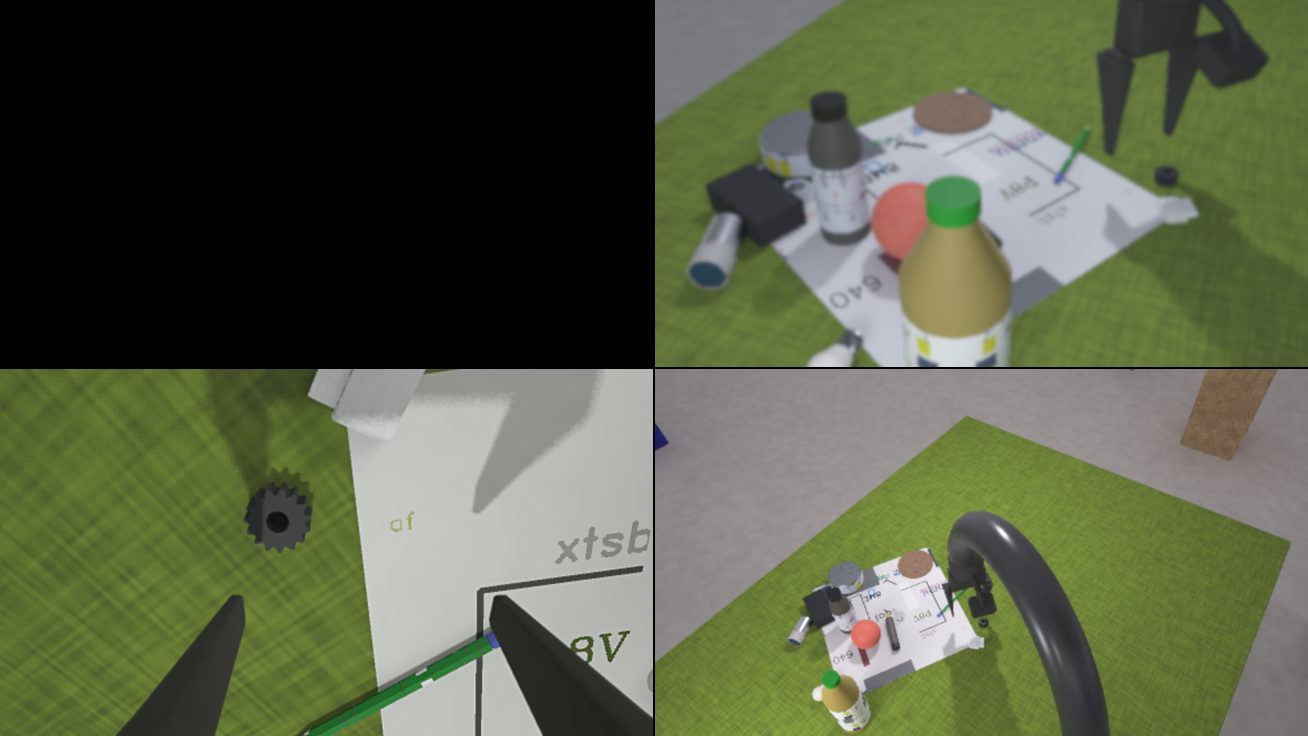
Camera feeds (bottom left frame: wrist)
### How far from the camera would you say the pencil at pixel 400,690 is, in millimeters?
Its depth is about 181 mm.

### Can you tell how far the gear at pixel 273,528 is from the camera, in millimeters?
Depth: 148 mm.

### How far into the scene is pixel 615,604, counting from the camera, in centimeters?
That's 17.2 cm.

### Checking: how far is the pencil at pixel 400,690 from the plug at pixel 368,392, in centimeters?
About 12.7 cm.

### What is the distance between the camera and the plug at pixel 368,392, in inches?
I'd say 5.0 in.

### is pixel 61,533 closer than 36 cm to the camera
Yes.

